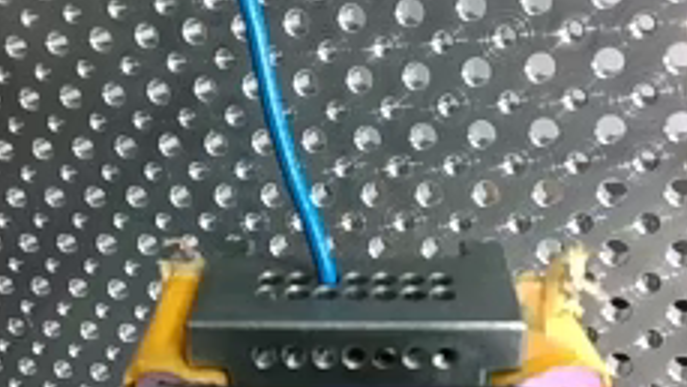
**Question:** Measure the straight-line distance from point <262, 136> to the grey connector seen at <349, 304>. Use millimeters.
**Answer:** 221 mm

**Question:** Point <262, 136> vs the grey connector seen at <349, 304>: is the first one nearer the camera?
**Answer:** no

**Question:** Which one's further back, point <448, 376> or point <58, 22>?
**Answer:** point <58, 22>

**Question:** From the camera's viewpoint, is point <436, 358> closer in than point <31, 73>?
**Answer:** yes

